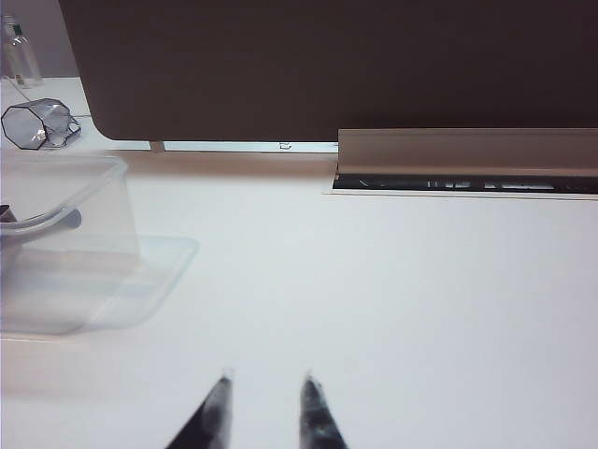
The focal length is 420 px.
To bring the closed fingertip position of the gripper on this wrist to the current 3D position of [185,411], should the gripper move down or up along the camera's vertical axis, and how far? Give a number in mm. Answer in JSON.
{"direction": "down", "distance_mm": 84}

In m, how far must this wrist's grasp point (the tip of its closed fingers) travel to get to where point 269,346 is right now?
0.23

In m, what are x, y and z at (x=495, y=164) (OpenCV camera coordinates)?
(0.270, -0.083, 0.602)

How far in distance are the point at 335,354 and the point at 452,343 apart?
8.7cm

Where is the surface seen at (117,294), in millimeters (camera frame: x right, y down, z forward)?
(-171, 65, 390)

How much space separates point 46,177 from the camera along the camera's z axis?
45.1cm

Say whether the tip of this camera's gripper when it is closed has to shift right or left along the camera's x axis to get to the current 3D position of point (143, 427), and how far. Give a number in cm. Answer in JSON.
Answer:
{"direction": "left", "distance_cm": 9.1}

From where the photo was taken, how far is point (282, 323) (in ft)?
1.13

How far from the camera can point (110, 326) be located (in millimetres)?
350

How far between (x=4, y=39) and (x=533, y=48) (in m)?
1.55

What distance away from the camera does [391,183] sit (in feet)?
1.91

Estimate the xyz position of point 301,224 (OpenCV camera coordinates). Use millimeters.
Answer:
(-3, 2, 489)

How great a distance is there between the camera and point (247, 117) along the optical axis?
0.66 metres

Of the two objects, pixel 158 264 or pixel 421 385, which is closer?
pixel 421 385

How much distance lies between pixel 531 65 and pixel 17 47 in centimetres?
152.3

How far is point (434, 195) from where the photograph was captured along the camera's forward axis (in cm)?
54.0

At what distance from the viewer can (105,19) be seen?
61.4 centimetres

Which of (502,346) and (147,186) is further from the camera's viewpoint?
(147,186)

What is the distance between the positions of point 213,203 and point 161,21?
0.906 feet

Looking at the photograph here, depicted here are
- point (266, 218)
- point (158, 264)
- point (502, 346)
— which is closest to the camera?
point (502, 346)

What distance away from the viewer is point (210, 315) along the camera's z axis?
1.169 feet

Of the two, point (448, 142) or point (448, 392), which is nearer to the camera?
point (448, 392)

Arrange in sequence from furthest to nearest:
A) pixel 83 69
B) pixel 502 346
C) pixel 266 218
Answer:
pixel 83 69, pixel 266 218, pixel 502 346

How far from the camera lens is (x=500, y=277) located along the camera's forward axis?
38.5 centimetres

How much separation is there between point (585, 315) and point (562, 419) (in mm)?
112

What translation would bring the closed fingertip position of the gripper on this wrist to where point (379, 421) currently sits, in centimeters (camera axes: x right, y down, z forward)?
(5.5, 8.4, 16.6)

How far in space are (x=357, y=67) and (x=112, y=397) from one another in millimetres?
495
